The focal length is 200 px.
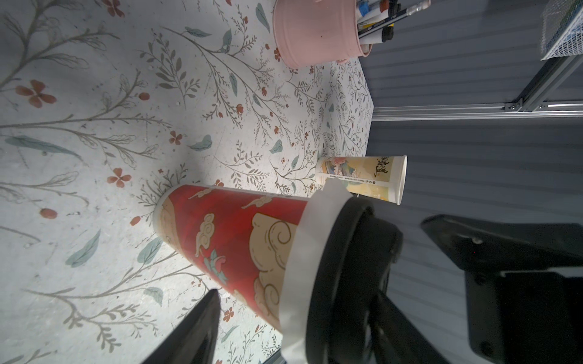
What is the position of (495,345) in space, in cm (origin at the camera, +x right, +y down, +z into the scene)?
(11.8, 8.8, 11.7)

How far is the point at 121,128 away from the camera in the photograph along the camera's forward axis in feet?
0.52

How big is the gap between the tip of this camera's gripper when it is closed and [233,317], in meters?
0.24

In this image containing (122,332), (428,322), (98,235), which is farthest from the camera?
(428,322)

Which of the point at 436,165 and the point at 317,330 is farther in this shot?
the point at 436,165

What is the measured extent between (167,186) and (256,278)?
13.8 centimetres

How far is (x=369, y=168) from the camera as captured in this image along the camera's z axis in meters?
0.38

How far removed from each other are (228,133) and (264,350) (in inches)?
13.98

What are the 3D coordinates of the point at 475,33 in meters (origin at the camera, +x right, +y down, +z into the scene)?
(0.412, -0.310, 0.455)

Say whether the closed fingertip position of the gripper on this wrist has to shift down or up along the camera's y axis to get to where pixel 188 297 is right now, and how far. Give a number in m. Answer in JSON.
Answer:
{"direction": "down", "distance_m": 0.067}

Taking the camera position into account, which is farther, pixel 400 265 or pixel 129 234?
pixel 400 265

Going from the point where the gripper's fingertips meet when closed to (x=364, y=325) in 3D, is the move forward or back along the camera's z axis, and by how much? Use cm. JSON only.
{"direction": "back", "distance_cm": 2.0}

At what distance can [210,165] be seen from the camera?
22.6cm

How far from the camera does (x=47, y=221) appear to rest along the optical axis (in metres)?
0.13

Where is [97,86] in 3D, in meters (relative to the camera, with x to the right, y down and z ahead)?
(-0.136, -0.063, 0.143)

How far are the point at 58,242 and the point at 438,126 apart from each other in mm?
951

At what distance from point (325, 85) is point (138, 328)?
18.01 inches

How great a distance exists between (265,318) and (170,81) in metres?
0.19

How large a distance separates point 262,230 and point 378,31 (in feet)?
0.84

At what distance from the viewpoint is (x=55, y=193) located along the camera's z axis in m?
0.13

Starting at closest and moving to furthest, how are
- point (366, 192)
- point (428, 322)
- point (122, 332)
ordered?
point (122, 332) < point (366, 192) < point (428, 322)

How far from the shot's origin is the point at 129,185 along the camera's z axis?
0.546 feet

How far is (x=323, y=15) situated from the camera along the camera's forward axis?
0.24 m

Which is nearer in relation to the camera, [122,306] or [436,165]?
[122,306]

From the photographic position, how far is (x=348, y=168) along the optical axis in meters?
0.40

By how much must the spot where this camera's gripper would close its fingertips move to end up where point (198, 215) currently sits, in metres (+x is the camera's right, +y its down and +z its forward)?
(-0.066, -0.028, 0.050)

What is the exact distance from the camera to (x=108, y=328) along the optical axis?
166 mm
